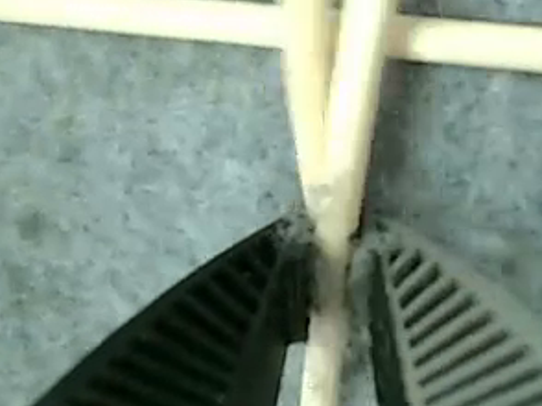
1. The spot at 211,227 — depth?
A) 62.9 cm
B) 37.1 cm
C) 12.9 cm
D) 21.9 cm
C)
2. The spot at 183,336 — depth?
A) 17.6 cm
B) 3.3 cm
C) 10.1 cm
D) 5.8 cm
C)
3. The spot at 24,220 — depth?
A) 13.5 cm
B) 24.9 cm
A)
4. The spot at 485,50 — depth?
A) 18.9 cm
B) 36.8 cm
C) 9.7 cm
C)
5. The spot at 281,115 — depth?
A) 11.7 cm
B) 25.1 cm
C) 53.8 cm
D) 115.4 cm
A)
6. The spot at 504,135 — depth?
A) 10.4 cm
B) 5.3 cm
A)
